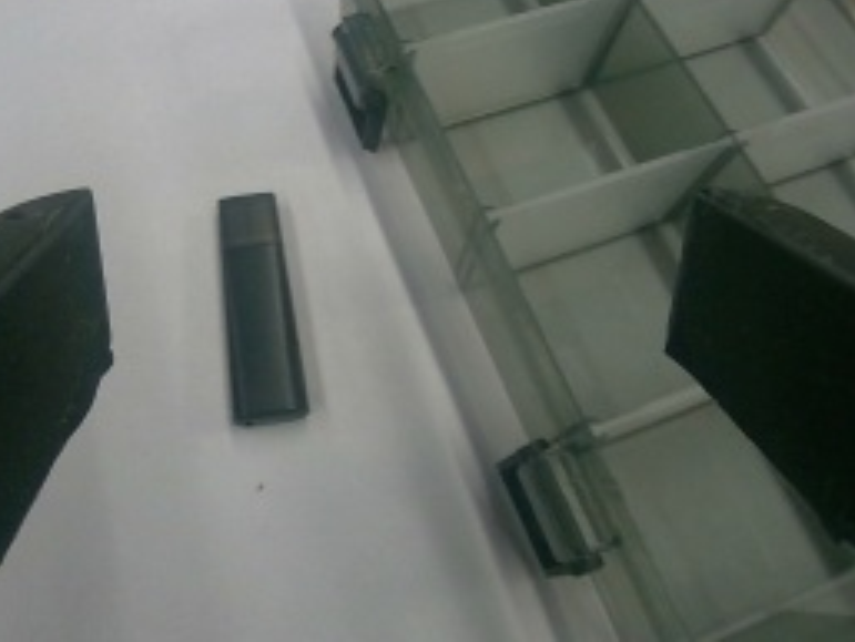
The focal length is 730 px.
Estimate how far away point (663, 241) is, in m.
0.198
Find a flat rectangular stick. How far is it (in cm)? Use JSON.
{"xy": [261, 330], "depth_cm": 17.8}
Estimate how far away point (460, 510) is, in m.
0.169
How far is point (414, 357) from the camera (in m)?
0.184
